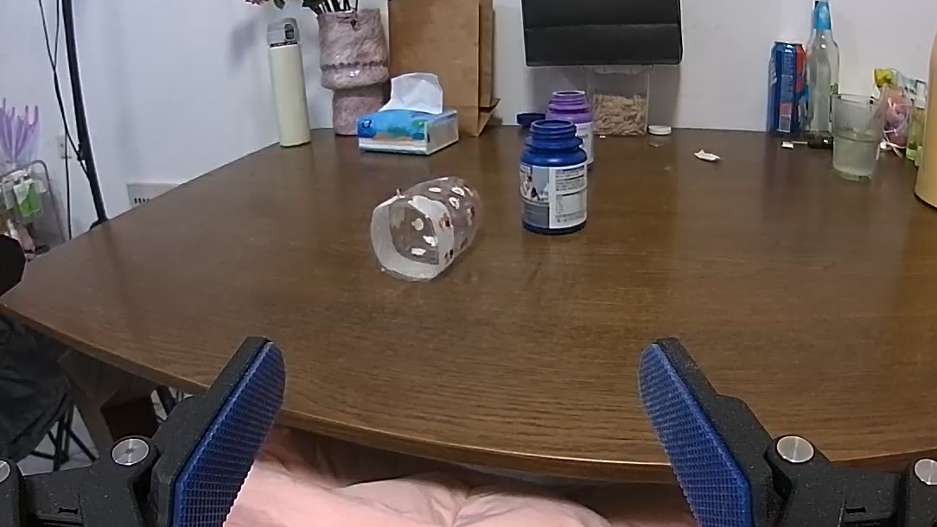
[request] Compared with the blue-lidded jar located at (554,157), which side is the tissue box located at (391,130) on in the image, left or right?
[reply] Left.
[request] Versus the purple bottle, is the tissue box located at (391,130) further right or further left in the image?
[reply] Left.
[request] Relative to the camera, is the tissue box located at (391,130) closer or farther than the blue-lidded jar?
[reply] Farther.
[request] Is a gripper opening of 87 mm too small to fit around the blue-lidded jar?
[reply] No.
